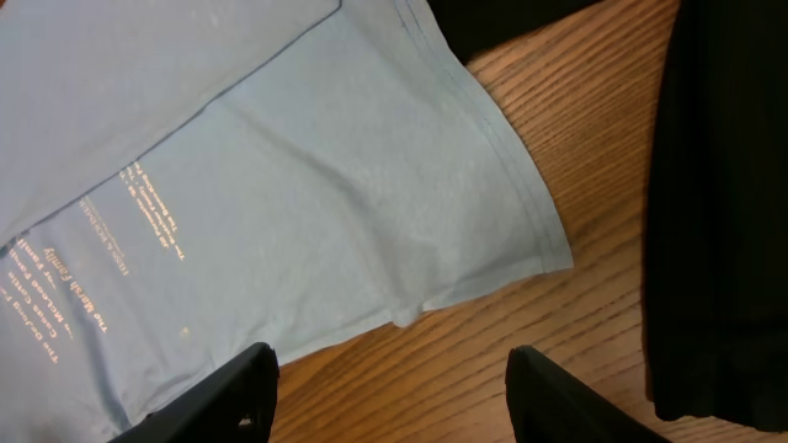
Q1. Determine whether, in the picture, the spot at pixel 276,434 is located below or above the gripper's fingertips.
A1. below

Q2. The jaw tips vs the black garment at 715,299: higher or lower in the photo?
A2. lower

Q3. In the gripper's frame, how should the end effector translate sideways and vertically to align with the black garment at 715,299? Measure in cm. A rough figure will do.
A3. right: 16 cm / down: 5 cm

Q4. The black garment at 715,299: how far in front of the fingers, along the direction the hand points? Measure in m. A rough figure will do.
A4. approximately 0.09 m

